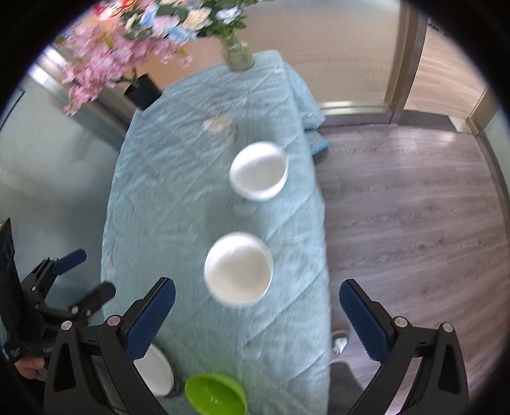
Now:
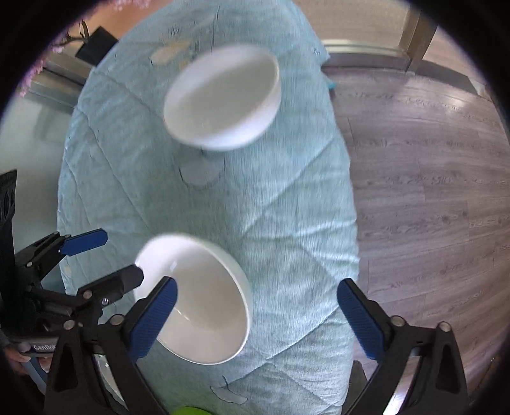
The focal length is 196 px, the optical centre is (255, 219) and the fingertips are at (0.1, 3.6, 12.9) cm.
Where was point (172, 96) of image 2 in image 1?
[233, 167]
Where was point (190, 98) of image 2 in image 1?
[243, 170]
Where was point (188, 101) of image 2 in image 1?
[243, 172]
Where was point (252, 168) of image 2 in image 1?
[272, 208]
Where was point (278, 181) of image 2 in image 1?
[284, 215]
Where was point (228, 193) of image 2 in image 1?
[259, 221]
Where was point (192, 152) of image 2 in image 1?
[239, 198]
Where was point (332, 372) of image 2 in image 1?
[317, 320]
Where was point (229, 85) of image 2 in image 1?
[263, 167]
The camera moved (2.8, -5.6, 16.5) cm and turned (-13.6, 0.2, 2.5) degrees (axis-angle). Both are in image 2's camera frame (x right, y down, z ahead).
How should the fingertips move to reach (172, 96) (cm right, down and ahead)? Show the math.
Match in image 1: (233, 167)
Lens distortion: too large to triangulate
Depth by eye ≈ 13.2 cm
Right of the camera ≈ -7.1 cm
Down from the camera ≈ -10.4 cm
Offset = (right, down, depth) − fingertips = (-7.1, -10.4, 13.2) − (0.1, 3.6, 12.9) = (-7.2, -14.0, 0.3) cm
Would the fingertips close on that exact spot? no
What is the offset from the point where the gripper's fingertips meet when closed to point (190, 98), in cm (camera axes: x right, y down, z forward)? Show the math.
Match in image 1: (243, 170)
Lens distortion: too large to triangulate
Depth by eye ≈ 13.9 cm
Right of the camera ≈ -5.7 cm
Down from the camera ≈ -10.4 cm
Offset = (right, down, depth) − fingertips = (-5.7, -10.4, 13.9) − (0.1, 3.6, 12.9) = (-5.8, -14.0, 1.0) cm
Would the fingertips close on that exact spot? no
